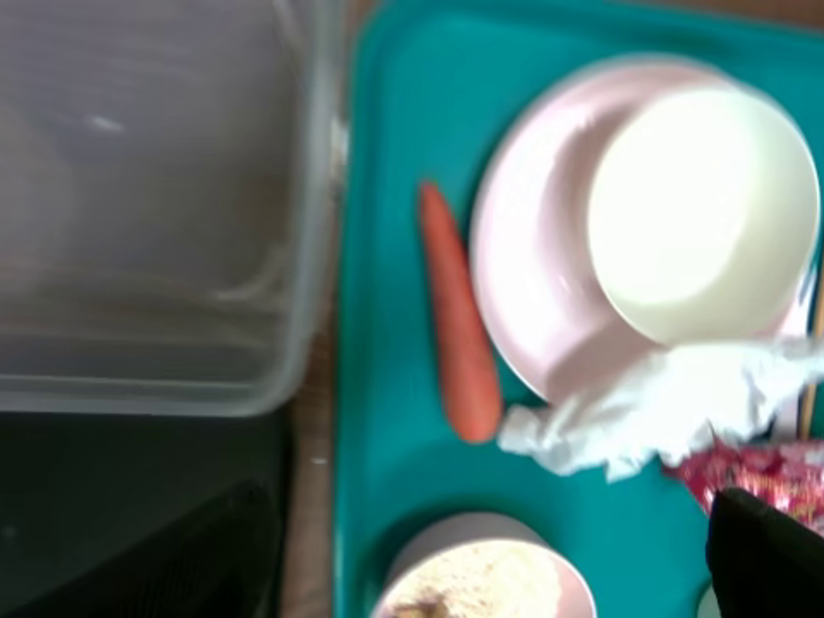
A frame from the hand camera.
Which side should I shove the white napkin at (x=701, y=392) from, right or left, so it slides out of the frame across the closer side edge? left
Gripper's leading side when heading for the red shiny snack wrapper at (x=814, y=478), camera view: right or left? right
